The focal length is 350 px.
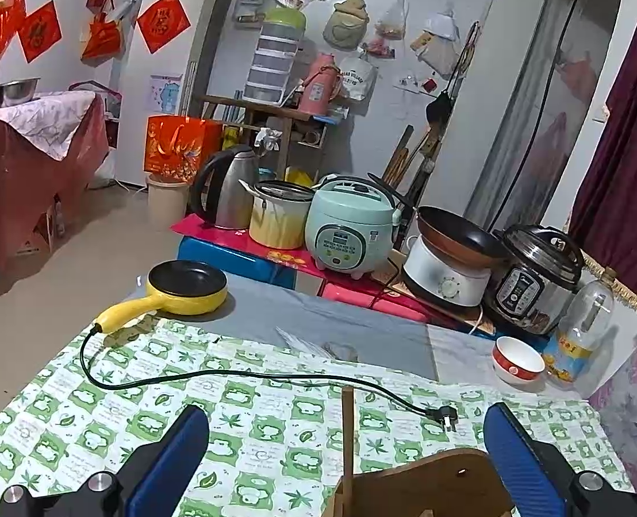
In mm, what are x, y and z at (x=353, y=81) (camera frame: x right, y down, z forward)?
(192, -1110, 2005)

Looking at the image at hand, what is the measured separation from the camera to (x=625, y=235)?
667mm

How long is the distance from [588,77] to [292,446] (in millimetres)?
2626

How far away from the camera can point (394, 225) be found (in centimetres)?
81.8

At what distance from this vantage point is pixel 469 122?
1904 millimetres

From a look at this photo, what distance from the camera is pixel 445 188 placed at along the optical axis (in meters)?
2.111

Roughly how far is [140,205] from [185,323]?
187.0 centimetres

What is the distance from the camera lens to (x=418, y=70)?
1.982m

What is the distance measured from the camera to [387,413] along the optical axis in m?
0.462

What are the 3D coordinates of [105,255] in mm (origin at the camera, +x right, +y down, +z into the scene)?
(-1046, -51, 1515)

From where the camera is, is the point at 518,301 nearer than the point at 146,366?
No

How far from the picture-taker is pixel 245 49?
207.5 cm

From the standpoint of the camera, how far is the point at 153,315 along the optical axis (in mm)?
554

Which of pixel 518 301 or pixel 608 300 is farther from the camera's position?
pixel 518 301

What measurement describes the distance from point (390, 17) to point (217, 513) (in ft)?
8.100

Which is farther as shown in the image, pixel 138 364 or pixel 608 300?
pixel 608 300

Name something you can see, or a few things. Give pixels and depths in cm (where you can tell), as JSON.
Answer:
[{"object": "green-checked tablecloth", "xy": [116, 436], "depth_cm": 31.3}, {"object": "black power cord", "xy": [227, 372]}]

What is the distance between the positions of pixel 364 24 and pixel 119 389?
231.0 centimetres
